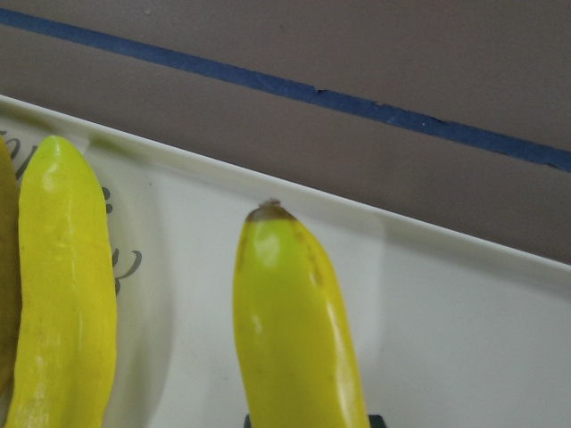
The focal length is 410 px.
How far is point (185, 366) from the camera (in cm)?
19.8
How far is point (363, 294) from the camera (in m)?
0.194
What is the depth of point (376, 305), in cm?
19.2
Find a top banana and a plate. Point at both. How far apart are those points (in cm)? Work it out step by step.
Top banana: pixel (294, 347), depth ~ 12.4 cm
Plate: pixel (460, 316), depth ~ 18.7 cm
Difference in the image plane ~ 7.6 cm
Depth difference = 18.7 - 12.4 = 6.3 cm
Distance = sqrt(difference in the image plane**2 + depth difference**2) = sqrt(7.6**2 + 6.3**2) = 9.9 cm
